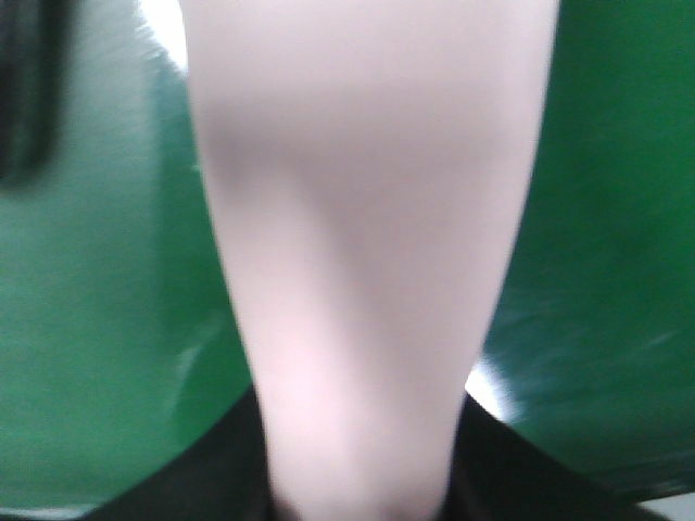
The scene depth at the point at <654, 27> is 15.5 cm.
Measured in 3D, the distance from the point at <586, 22> to the point at <418, 257> is 12.1 cm.
The vector from the point at <361, 79> to the point at <226, 249> has a length of 3.5 cm.
The point at <210, 457> lies at roughly 7.6 cm from the camera.
The point at <361, 79> lies at roughly 6.6 cm from the camera.
